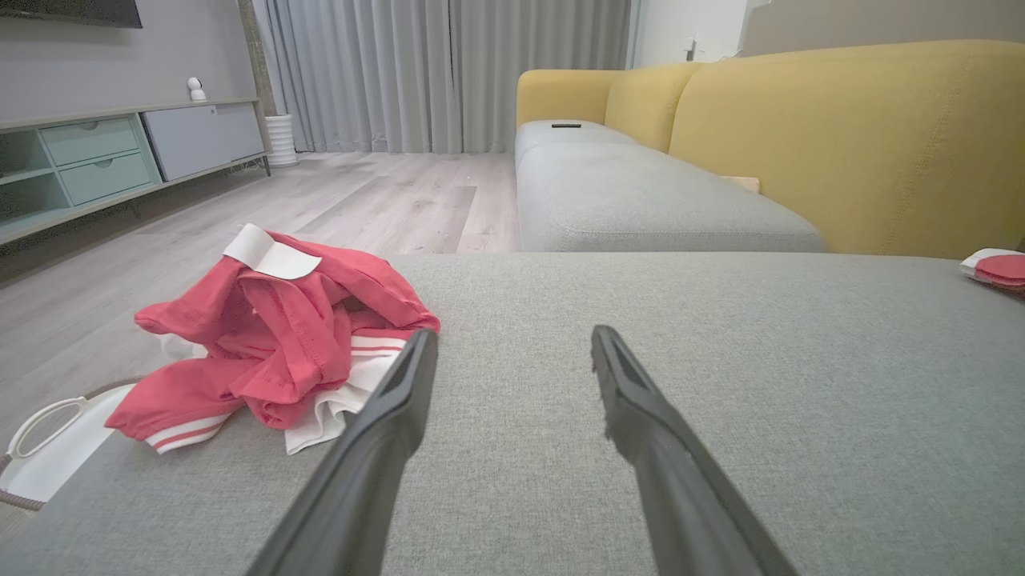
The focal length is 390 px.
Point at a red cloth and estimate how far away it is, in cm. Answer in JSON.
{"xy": [275, 326], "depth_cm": 25.0}
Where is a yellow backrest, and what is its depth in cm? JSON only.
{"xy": [874, 130], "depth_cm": 69.4}
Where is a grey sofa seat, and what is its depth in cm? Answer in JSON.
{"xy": [610, 197], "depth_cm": 82.0}
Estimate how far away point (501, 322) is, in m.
0.35
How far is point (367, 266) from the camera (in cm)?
30.3
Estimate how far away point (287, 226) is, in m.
1.80
